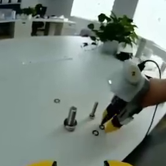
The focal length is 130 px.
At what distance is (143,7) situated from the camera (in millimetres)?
2412

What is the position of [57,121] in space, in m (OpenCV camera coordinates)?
(-0.070, 0.106, 0.355)

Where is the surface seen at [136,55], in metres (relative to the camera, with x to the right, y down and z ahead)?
(0.538, -0.293, 1.260)

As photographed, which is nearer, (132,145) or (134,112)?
(134,112)

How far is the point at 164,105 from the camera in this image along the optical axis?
1.919 feet

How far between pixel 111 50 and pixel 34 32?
3.374 meters

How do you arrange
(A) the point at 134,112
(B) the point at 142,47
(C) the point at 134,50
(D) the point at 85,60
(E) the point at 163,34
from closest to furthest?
(A) the point at 134,112 → (D) the point at 85,60 → (B) the point at 142,47 → (C) the point at 134,50 → (E) the point at 163,34

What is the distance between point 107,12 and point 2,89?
3.604m

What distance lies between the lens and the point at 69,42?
3.788ft

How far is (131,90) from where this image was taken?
25.3cm

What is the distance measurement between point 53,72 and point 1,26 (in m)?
5.141

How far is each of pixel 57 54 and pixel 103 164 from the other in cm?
68.3

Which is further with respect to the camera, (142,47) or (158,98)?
(142,47)

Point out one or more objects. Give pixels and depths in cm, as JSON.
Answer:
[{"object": "white table", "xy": [7, 94], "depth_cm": 39.9}, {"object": "plant", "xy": [115, 30], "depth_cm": 98.4}]

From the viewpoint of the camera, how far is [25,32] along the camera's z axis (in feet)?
8.879

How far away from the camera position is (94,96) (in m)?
0.502

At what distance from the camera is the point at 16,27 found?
8.271 ft

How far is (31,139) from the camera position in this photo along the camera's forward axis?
0.281m
